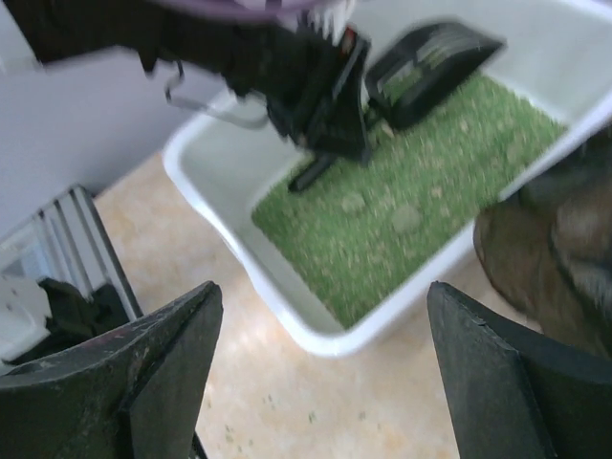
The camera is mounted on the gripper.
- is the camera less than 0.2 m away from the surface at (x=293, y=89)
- No
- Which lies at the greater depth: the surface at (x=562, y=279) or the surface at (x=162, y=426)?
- The surface at (x=562, y=279)
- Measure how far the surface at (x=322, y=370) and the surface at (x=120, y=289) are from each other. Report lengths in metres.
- About 0.32 m
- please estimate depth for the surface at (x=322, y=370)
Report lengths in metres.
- About 0.46 m
